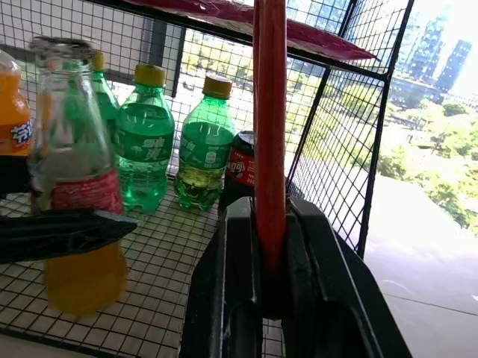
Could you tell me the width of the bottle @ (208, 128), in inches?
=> Approximately 2.2 in
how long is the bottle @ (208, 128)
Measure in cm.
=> Approximately 16.0 cm
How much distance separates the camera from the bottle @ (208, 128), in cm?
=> Approximately 32.3 cm
